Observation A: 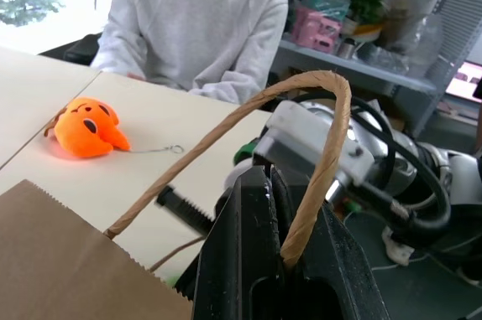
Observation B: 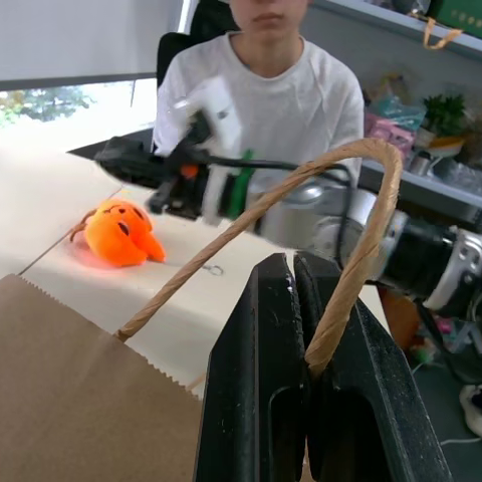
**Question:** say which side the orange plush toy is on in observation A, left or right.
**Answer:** Left.

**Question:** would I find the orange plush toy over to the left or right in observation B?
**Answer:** Left.

